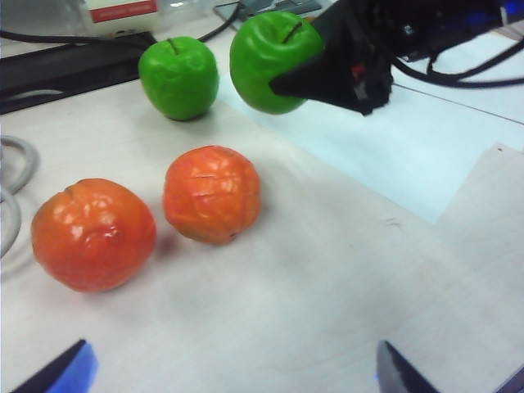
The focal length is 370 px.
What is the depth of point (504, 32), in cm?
57.9
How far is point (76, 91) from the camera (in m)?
0.423
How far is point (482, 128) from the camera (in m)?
0.424
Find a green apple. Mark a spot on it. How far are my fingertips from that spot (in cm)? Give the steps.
Where the fingertips would meet: at (232, 346), depth ~ 9.5 cm
Green apple: at (177, 67), depth ~ 35.2 cm
Forward = object depth - fingertip depth = 35.2 - 9.5 = 25.7 cm
Right of the fingertips ~ -7.7 cm
Down from the fingertips ~ -16.1 cm
Distance = sqrt(forward**2 + right**2 + down**2) = sqrt(25.7**2 + (-7.7)**2 + (-16.1)**2) = 31.3 cm
